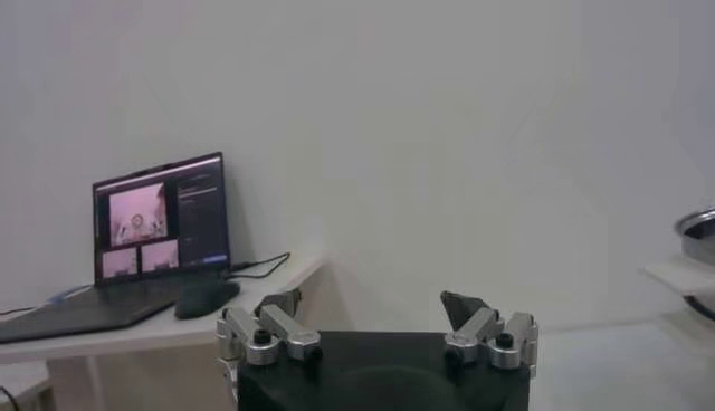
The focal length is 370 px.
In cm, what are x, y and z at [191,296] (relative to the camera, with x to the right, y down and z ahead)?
(-22.4, 11.9, 48.7)

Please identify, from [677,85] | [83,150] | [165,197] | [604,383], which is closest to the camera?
[604,383]

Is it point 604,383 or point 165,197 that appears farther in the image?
point 165,197

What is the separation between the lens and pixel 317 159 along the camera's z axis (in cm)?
73.4

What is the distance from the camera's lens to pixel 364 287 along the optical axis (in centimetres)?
73.9

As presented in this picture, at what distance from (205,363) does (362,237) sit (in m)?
0.480

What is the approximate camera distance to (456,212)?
27.01 inches

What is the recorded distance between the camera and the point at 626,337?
0.597 metres

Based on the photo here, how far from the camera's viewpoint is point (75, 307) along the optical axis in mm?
634

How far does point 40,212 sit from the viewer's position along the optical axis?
2.955ft

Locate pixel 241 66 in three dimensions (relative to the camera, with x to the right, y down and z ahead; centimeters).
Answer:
(-24.1, -28.8, 75.1)

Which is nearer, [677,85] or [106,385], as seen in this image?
[677,85]

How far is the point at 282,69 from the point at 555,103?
514 millimetres

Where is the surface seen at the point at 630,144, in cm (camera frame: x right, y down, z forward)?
(45.8, -10.5, 61.4)

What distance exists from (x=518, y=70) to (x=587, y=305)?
434 mm

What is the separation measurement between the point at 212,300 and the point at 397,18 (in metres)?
0.574

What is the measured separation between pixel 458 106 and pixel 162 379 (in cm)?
90.0

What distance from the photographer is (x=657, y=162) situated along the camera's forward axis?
0.608 meters

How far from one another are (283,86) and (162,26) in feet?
1.017

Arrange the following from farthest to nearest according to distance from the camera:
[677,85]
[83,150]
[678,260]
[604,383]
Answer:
[83,150] → [677,85] → [604,383] → [678,260]

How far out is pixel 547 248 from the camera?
0.658 metres

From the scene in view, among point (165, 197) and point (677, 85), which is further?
point (165, 197)

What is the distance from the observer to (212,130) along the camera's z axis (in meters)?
0.779
